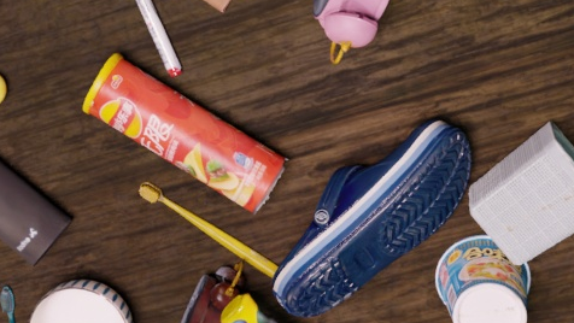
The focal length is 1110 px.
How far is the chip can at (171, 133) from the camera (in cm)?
116.3
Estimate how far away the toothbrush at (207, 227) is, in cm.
121.1
